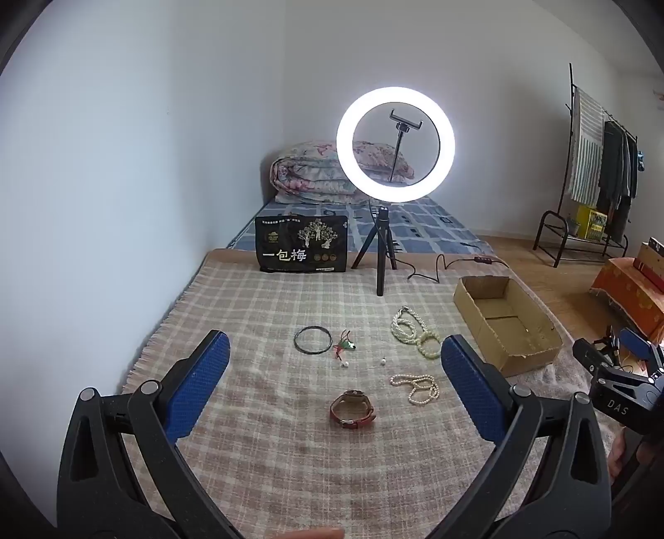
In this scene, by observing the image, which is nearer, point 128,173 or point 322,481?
point 322,481

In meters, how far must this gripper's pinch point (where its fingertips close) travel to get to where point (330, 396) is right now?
0.27

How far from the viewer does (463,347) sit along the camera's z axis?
0.296 ft

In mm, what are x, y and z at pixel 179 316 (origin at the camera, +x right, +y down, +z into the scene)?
(-328, 118, 467)

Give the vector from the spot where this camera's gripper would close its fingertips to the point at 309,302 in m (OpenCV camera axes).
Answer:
(-0.051, 0.055, 0.421)

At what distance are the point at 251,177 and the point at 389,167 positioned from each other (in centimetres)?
65.8

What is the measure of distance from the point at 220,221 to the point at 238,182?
0.22 meters

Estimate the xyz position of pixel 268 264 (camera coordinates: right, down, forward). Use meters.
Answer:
(-0.167, 0.008, 0.649)

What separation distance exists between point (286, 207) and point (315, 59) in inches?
43.29

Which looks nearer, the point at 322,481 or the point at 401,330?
the point at 322,481

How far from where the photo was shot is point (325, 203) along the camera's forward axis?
4.277 ft

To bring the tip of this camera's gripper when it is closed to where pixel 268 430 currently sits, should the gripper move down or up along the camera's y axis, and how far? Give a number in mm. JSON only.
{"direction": "down", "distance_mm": 197}

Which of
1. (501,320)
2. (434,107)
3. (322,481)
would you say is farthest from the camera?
(501,320)

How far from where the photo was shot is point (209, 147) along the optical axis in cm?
64.5

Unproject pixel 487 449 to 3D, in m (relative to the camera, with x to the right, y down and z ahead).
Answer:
(0.219, 0.267, 0.239)

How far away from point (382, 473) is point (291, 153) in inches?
49.80

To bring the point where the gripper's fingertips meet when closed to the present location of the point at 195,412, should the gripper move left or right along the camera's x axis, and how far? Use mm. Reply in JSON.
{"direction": "left", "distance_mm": 50}

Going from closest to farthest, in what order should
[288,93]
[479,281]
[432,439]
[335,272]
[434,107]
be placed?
[432,439] < [434,107] < [479,281] < [335,272] < [288,93]

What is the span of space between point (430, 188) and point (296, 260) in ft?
1.23

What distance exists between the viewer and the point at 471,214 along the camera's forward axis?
71.73 inches

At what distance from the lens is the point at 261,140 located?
114.5cm

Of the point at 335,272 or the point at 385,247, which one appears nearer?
the point at 385,247

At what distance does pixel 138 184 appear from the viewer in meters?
0.37

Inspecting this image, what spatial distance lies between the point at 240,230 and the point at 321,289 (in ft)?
1.85

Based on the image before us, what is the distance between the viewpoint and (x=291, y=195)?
1275mm

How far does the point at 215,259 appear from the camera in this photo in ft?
2.26

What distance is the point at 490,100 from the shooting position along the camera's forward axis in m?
1.36
